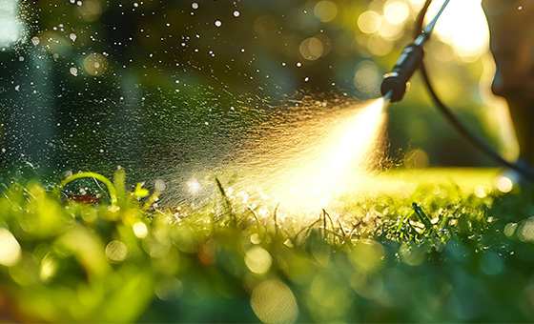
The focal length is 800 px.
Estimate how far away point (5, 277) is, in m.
0.845
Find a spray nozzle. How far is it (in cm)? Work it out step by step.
Position in the image: (402, 72)
Edge pixels: (390, 99), (419, 45)
Size in the image = √((419 − 390)² + (99 − 45)²) = 61 px
Actual size ≈ 10.0 cm
Distance from the camera = focal length × actual size ÷ size in the image = 800 × 10.0 ÷ 61 = 131.1 cm
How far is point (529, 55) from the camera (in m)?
1.683
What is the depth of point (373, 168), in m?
1.453
